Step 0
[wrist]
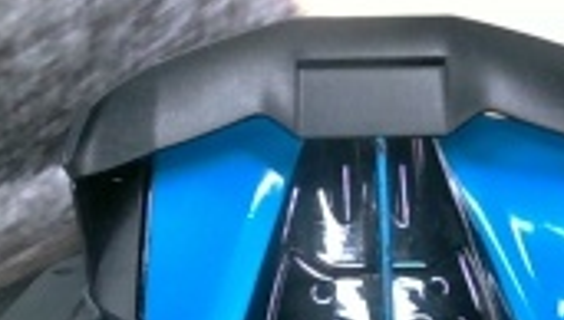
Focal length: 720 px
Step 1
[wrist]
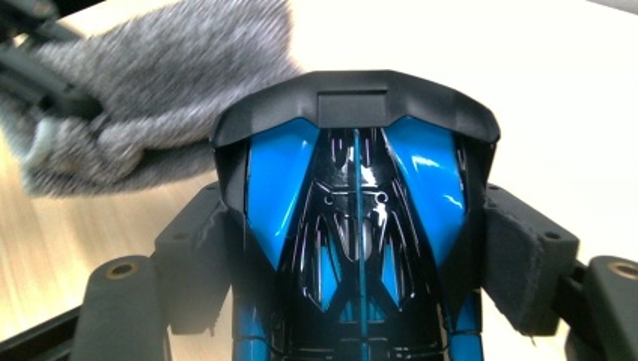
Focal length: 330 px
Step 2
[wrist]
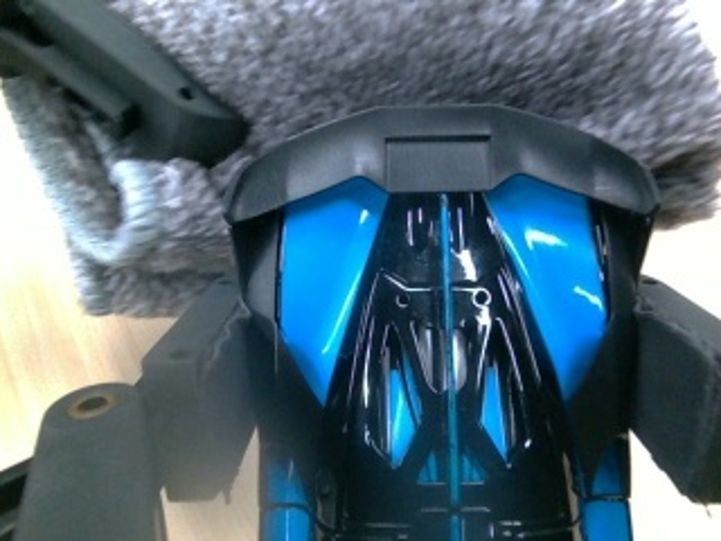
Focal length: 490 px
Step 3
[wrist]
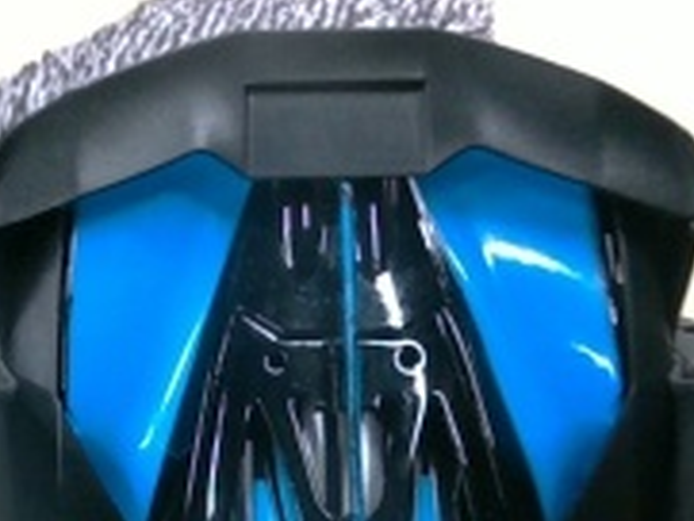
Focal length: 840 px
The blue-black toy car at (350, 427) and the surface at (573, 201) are 0.029 m apart.
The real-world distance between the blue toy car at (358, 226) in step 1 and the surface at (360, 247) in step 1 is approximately 0.005 m.
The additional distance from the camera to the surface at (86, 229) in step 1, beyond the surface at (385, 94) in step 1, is 0.144 m.
